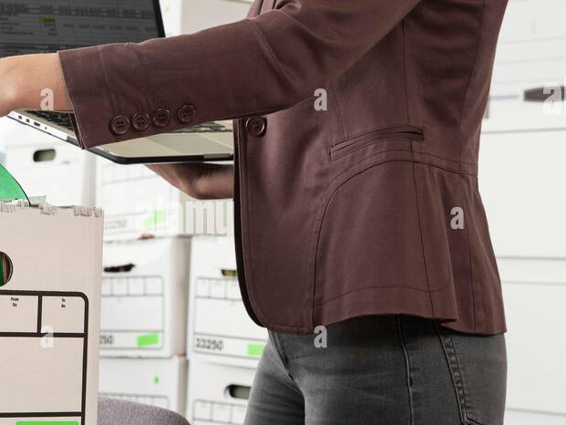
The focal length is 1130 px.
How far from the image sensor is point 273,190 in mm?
1162

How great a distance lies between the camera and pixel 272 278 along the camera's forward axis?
44.7 inches

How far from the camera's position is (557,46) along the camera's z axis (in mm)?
2565

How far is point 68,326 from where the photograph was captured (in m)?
0.91

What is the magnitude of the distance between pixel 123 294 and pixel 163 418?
4.90 ft

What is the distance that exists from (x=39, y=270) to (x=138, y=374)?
2.00m

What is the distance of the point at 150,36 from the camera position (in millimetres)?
1367

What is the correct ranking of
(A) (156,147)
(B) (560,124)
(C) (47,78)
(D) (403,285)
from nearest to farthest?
(C) (47,78) → (D) (403,285) → (A) (156,147) → (B) (560,124)

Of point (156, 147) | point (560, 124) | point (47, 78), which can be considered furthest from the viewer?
point (560, 124)

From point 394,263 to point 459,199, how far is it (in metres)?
0.13

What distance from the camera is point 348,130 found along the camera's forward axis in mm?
1111

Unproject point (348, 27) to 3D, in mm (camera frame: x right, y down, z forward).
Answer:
(56, -159, 993)

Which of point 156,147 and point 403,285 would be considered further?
point 156,147

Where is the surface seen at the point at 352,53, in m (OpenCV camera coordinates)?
(0.06, -0.14, 1.00)

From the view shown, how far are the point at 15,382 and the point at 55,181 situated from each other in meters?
2.19

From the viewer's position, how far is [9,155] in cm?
317

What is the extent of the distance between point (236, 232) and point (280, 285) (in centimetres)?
10

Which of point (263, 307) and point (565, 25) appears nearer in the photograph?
point (263, 307)

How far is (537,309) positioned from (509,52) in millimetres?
586

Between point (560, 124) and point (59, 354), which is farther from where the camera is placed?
point (560, 124)

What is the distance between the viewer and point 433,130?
1117 millimetres

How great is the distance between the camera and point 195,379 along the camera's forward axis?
9.02 ft

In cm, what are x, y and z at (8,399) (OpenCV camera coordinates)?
(-22, 15, 87)
